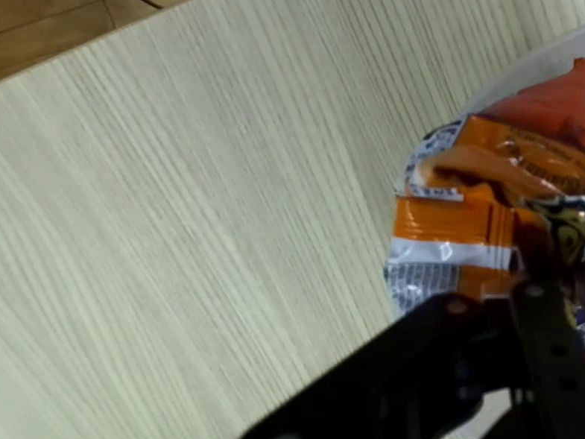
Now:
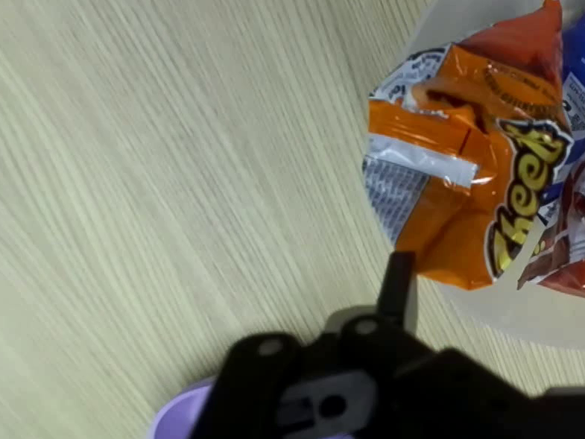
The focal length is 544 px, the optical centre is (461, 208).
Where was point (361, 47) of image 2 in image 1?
[366, 145]
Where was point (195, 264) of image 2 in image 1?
[200, 368]
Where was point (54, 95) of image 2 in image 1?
[57, 202]
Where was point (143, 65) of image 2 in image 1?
[144, 170]
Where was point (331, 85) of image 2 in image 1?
[335, 184]
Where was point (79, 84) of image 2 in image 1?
[82, 190]
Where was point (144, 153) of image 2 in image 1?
[147, 257]
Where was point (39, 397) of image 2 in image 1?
out of view
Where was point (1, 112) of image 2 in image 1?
[7, 220]
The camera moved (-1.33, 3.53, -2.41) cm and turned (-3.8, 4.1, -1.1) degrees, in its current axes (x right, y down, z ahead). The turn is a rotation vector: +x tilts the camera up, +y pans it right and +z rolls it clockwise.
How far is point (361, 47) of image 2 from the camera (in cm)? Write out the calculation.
Match in image 1: (366, 145)
Lens distortion: small
With the camera's turn undone = (366, 145) rotated by (3.8, -4.1, 1.1) degrees = (326, 105)
Shift in y = 105 - 47 = 58 px
Pixels from centre = 105 - 208 = -103 px
Depth = (focal length * move down - pixels from centre * move ahead) / shift = (544 * 3.53 - (-103) * (-2.41)) / 58 = (1920.32 - 248.23) / 58 = 1672.09 / 58 = 28.8 cm
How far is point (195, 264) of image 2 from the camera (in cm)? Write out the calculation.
Match in image 1: (200, 368)
Lens distortion: small
With the camera's turn undone = (200, 368) rotated by (3.8, -4.1, 1.1) degrees = (153, 329)
Shift in y = 329 - 264 = 65 px
Pixels from centre = 329 - 208 = 121 px
Depth = (focal length * move down - pixels from centre * move ahead) / shift = (544 * 3.53 - 121 * (-2.41)) / 65 = (1920.32 - (-291.61)) / 65 = 2211.93 / 65 = 34.0 cm
